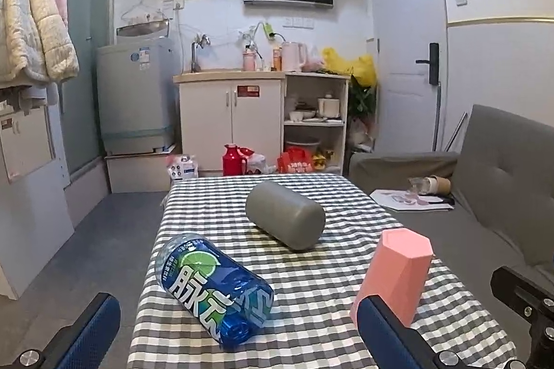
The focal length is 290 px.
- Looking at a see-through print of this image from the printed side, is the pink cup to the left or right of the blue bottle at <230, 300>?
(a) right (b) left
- a
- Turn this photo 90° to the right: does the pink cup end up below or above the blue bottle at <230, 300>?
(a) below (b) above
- a
